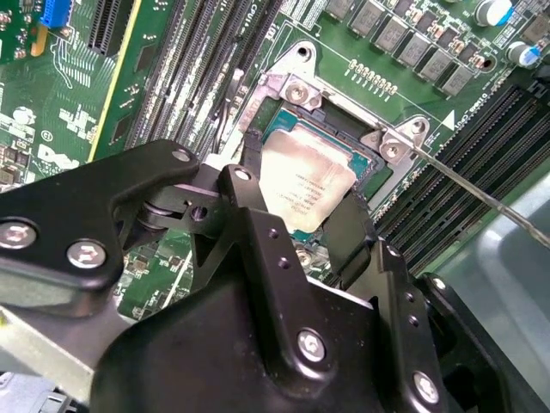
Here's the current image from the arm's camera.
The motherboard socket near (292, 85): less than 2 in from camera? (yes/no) no
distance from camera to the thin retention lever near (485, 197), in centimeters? 15.1 cm
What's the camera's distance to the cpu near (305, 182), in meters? 0.144 m
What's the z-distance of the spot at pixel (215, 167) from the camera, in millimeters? 116 mm
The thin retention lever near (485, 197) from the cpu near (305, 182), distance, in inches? 3.2 in
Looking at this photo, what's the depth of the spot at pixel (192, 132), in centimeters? 14.6 cm
